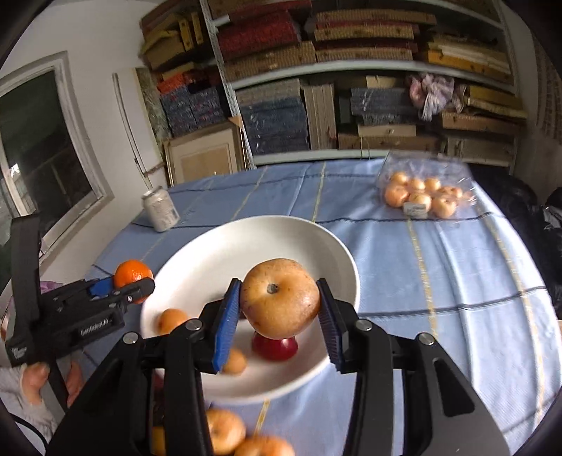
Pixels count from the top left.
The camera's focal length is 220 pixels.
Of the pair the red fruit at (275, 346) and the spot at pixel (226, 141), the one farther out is the spot at pixel (226, 141).
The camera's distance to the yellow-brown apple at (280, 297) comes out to 10.3 cm.
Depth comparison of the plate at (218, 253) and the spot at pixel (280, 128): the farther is the spot at pixel (280, 128).
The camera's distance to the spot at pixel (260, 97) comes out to 111.1 cm.
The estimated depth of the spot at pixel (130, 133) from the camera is 112.4 cm.
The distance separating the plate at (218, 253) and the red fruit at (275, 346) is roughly 18.7 cm.
